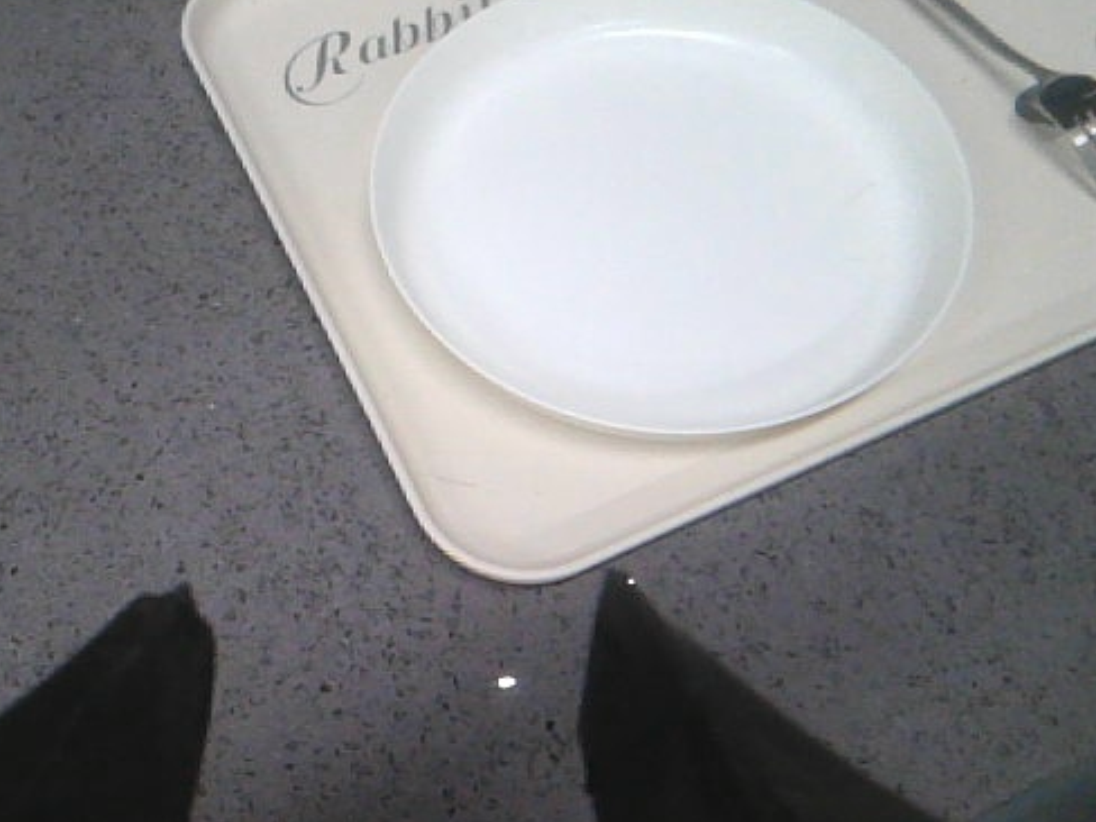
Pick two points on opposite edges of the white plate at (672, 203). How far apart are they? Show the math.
Physical size ≈ 18.4 cm
Opposite edges: (371, 202), (969, 202)
Size in the image = 969 − 371 = 598 px
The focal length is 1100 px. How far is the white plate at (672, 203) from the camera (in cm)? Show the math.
Distance = focal length × physical size / size in the image = 1100 × 18.4 / 598 = 33.8 cm
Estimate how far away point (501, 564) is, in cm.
30.4
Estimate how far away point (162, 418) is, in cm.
33.6
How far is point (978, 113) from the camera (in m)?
0.373
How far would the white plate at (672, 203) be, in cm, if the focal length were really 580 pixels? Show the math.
Distance = focal length × physical size / size in the image = 580 × 18.4 / 598 = 17.8 cm
